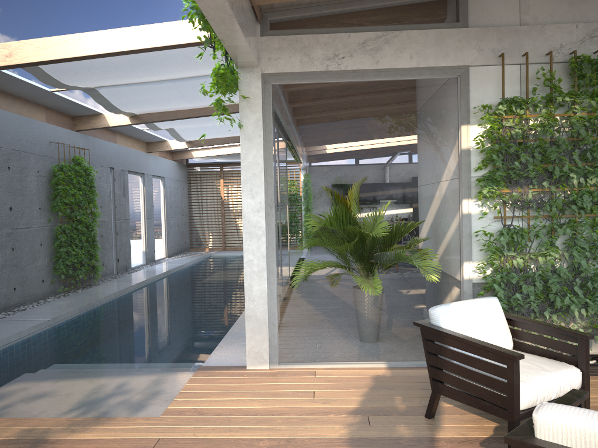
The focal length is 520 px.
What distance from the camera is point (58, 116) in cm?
969

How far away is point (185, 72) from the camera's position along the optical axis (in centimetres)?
733

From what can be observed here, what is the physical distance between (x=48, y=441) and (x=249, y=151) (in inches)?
106

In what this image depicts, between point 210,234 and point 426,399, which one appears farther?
point 210,234

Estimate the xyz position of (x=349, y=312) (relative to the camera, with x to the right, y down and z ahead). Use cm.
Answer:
(46, 81, 468)

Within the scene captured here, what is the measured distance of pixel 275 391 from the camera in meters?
4.10

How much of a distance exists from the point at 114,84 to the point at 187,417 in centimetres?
616

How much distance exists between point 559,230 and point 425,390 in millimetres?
1732

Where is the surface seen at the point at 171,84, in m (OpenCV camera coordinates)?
(-2.08, -2.28, 8.46)

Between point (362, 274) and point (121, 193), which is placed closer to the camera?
point (362, 274)

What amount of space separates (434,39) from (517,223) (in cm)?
177

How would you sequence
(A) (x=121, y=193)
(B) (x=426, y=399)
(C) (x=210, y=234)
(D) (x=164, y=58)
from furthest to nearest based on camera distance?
(C) (x=210, y=234) → (A) (x=121, y=193) → (D) (x=164, y=58) → (B) (x=426, y=399)

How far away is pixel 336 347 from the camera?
4697 millimetres

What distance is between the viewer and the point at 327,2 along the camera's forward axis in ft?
15.0

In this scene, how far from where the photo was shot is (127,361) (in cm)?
534

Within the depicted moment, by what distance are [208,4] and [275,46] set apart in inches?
57.8

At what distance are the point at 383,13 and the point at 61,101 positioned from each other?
21.6 feet

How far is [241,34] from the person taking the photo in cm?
371

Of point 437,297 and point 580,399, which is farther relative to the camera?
point 437,297

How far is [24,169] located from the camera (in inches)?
330

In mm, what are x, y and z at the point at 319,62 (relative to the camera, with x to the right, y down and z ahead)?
(183, -1422, 4561)

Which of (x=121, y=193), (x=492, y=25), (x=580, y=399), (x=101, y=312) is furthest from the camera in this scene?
(x=121, y=193)

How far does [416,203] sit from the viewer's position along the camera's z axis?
462 centimetres
